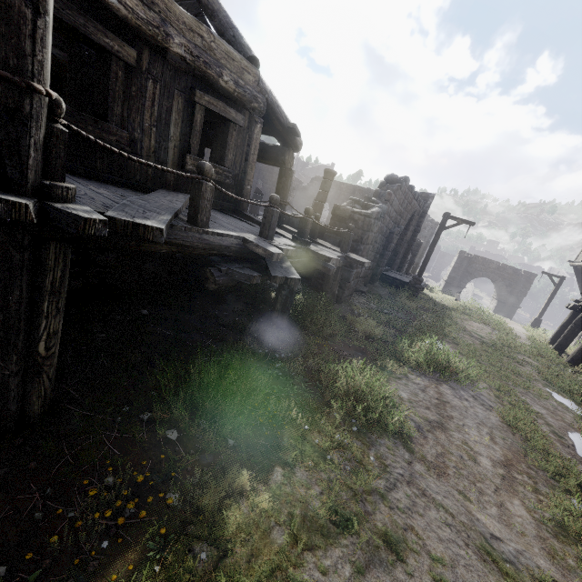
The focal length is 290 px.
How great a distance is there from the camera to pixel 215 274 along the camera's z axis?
13.3 ft

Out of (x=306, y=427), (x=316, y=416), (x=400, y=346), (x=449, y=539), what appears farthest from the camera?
(x=400, y=346)

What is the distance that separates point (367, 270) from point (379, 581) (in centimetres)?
1215

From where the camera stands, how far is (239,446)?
130 inches

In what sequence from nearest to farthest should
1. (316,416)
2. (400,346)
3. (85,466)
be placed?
1. (85,466)
2. (316,416)
3. (400,346)

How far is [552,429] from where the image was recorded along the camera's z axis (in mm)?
5734

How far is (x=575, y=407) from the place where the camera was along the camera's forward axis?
24.0ft

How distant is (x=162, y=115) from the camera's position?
5.05 meters

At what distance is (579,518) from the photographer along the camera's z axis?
3568mm

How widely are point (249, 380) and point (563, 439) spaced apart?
6.04 m

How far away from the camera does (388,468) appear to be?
3.44 metres

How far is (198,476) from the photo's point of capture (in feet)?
9.04

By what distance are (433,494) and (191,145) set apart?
6.61m

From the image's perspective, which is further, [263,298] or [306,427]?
[263,298]

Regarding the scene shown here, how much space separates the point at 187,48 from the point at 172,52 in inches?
12.1

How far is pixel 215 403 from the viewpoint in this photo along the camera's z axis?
3.52 m

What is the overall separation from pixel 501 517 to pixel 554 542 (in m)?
0.55

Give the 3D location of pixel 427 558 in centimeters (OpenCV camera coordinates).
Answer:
(122, 240, 260)

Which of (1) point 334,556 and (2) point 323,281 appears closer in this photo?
(1) point 334,556

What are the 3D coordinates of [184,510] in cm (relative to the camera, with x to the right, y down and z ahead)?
(-91, 187, 248)

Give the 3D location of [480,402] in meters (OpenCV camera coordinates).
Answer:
(3.83, 2.25, 5.88)

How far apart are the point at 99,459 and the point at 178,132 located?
5.24 meters

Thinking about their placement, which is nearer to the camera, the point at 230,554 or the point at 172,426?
the point at 230,554
